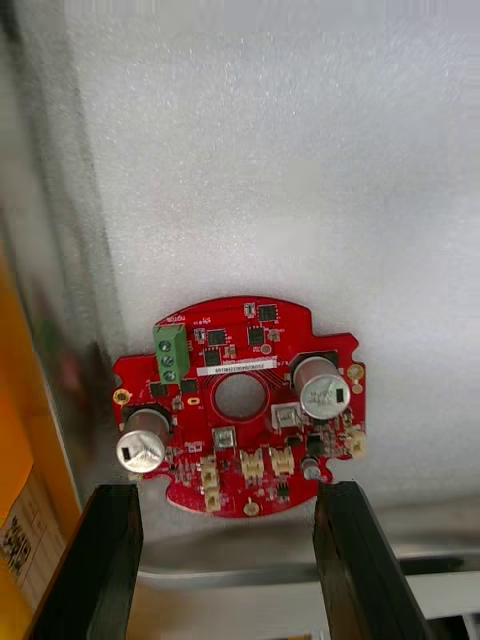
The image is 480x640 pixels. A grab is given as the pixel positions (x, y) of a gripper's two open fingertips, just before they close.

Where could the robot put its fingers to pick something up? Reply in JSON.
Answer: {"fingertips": [[127, 358], [221, 338]]}

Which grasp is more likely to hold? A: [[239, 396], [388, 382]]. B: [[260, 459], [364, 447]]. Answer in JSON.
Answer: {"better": "A", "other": "misses"}

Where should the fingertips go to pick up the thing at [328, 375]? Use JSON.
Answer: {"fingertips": [[266, 407], [364, 352]]}

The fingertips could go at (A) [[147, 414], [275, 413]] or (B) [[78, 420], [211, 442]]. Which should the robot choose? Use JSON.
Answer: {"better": "B", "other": "finger_hits_object"}

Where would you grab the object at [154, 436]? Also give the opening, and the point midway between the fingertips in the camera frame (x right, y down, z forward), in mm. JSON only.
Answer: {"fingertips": [[91, 421], [197, 445]], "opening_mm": 38, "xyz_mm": [-30, 44, 140]}

